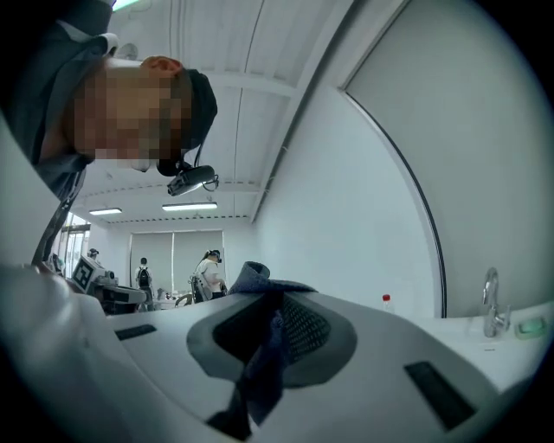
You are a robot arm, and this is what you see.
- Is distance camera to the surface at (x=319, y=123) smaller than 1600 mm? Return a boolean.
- True
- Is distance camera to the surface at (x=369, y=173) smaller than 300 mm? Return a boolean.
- False
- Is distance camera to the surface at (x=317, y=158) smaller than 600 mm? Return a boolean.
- False
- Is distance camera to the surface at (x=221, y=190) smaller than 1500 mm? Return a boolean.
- False
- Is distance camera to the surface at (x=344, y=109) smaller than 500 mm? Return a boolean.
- False
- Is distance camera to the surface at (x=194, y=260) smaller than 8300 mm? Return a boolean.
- True
